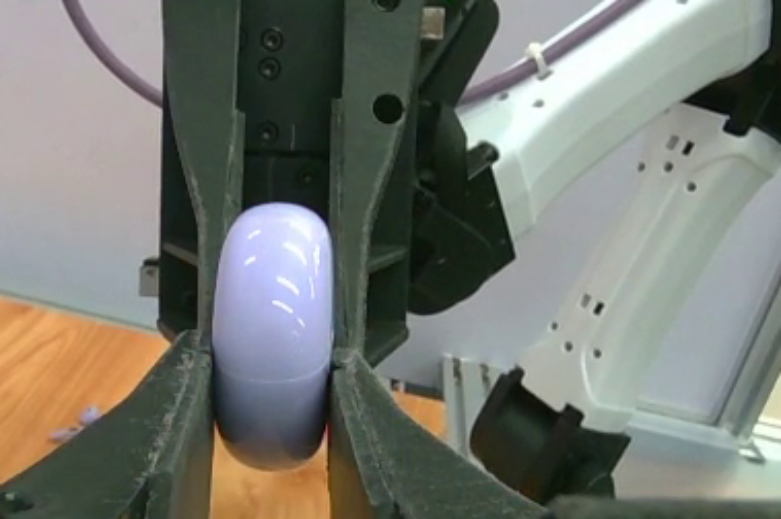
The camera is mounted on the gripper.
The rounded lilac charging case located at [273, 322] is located 25 mm from the end effector's fingertips.
